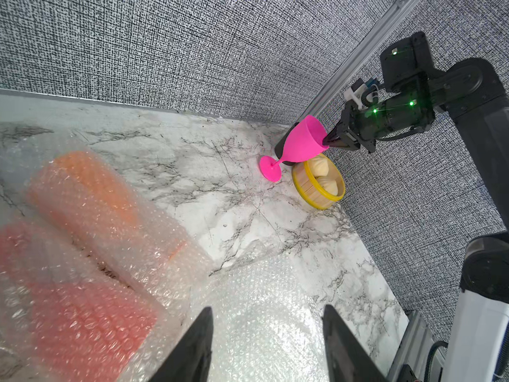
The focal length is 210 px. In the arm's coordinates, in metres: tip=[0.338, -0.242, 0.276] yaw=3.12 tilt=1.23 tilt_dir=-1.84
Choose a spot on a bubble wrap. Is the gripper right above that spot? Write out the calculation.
Bubble wrap: pixel (35, 300)
Where the gripper would land: (146, 357)
Gap right in the image ≈ -0.114 m
Gap up in the image ≈ 0.031 m
Image right, in the arm's axes = (cos(yaw), sin(yaw)) = (cos(3.12), sin(3.12)) = (-1.000, 0.022)
Image up, in the arm's axes = (-sin(yaw), cos(yaw)) = (-0.022, -1.000)
Move = gap right × image right + gap up × image up = -0.114 × (-1.000, 0.022) + 0.031 × (-0.022, -1.000) = (0.113, -0.034) m
Target = tip + move = (0.338, -0.242) + (0.113, -0.034) = (0.451, -0.276) m
Length of the move = √(0.113² + (-0.034)²) = 0.118 m
Lined up (within 0.02 m)? 0.118 ≥ 0.02, so no
